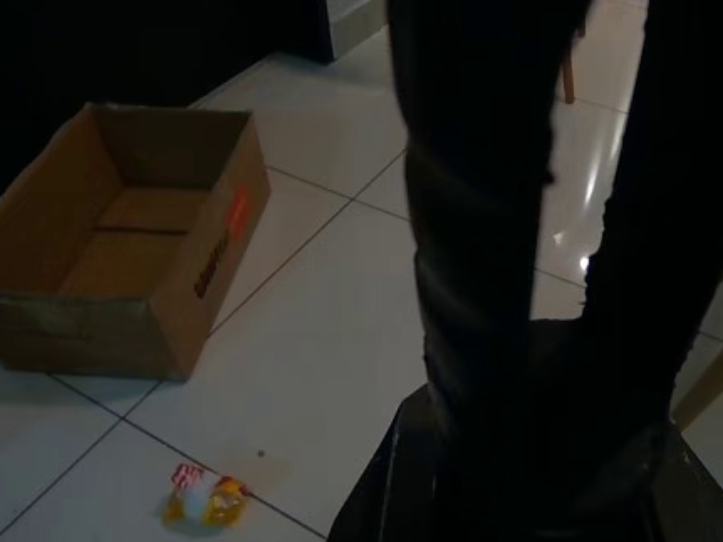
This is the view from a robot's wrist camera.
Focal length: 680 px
**narrower than 40 mm, the small wrapper located at (210, 500)?
(a) No
(b) Yes**
(a)

**Work out how far the small wrapper located at (210, 500) is from the cardboard box located at (46, 304).
(a) 241 mm
(b) 679 mm
(c) 341 mm
(d) 481 mm**
(c)

**Roughly how long would you say the small wrapper located at (210, 500) is?
(a) 51 mm
(b) 87 mm**
(b)

**Can you tell how far the small wrapper located at (210, 500) is from the camera?
(a) 2595 mm
(b) 830 mm
(c) 1467 mm
(d) 4590 mm**
(b)

**distance camera the cardboard box located at (46, 304)
(a) 1612 mm
(b) 885 mm
(c) 486 mm
(d) 2936 mm**
(b)

